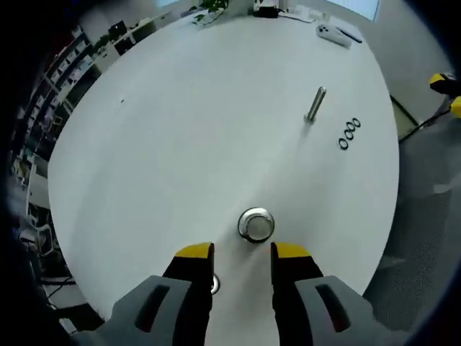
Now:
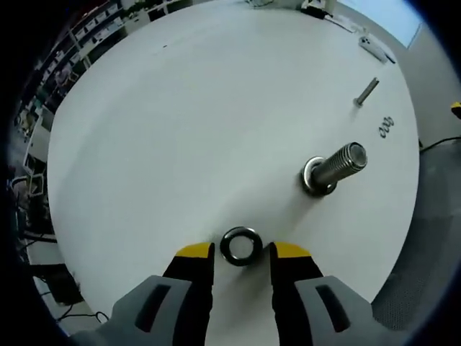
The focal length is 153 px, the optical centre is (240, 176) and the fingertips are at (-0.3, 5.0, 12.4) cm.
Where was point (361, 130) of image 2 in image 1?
[316, 150]
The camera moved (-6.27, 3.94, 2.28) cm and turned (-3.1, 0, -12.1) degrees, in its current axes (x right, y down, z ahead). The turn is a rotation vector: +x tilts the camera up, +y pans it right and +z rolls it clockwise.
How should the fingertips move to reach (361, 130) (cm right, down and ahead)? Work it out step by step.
In image 1: (316, 150)
Lens distortion: too large to triangulate
Depth ≈ 15.8 cm
Right of the camera ≈ 17.1 cm
Down from the camera ≈ -6.4 cm
From the fingertips = (right, down, depth) - fingertips = (17.1, -6.4, 15.8) - (-0.3, 5.0, 12.4) = (17.4, -11.4, 3.4) cm
Between the fingers? no
